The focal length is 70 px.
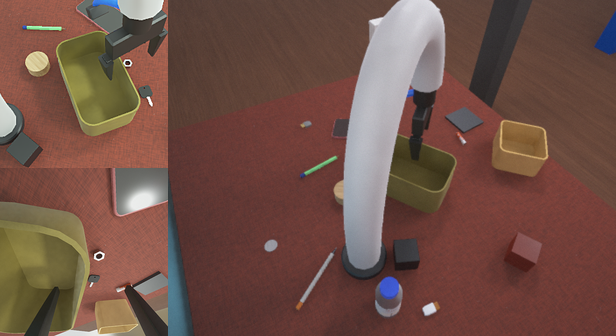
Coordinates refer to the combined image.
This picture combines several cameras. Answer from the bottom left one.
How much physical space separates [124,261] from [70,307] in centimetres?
15.8

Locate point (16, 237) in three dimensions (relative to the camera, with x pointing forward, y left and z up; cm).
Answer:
(11.1, 10.6, 2.3)

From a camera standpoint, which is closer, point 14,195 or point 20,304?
point 14,195

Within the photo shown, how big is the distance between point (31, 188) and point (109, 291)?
0.284 m

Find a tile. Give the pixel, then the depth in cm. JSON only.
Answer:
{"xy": [151, 283], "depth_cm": 20.0}

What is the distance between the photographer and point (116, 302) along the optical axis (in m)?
0.251

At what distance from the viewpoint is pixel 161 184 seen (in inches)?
3.21

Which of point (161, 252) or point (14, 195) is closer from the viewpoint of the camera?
point (14, 195)

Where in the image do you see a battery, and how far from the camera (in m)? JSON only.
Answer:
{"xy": [122, 287], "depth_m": 0.204}

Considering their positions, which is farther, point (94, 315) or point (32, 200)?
point (94, 315)

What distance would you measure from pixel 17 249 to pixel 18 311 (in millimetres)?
126

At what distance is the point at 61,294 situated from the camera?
0.186 meters

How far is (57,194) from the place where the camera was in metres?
0.088

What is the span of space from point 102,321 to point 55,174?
0.339m

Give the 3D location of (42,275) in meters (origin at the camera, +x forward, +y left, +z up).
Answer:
(0.163, 0.097, -0.055)

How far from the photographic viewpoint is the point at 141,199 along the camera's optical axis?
0.088m

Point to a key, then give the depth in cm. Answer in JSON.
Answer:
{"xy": [93, 279], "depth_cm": 18.0}

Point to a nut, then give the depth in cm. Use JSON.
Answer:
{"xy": [99, 256], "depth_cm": 14.0}

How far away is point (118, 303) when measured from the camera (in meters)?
0.248

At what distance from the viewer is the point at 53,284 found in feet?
0.606

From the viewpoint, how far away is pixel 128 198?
8.7 centimetres

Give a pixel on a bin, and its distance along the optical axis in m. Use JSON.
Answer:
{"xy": [40, 265], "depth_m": 0.146}
